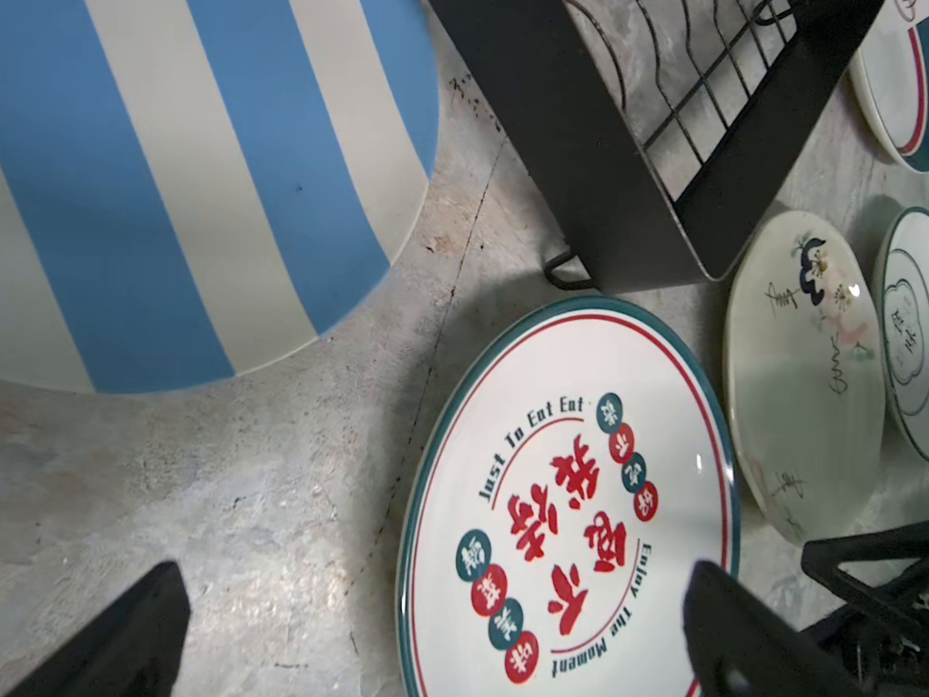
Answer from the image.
Q: Figure out the three-component gripper-frame offset to the blue-and-cream striped round plate at (73, 58).
A) left 0.105 metres, then up 0.076 metres, then forward 0.104 metres
B) right 0.105 metres, then up 0.076 metres, then forward 0.104 metres
C) right 0.105 metres, then down 0.076 metres, then forward 0.104 metres
D) left 0.105 metres, then down 0.076 metres, then forward 0.104 metres
A: A)
Q: how far till the fingertips are even with the red-lettered plate at (576, 497)
A) 0.114 metres
B) 0.175 metres
A: A)
Q: Should the hand be moved left or right to match up with the red-lettered plate at (576, 497)?
A) left
B) right
A: B)
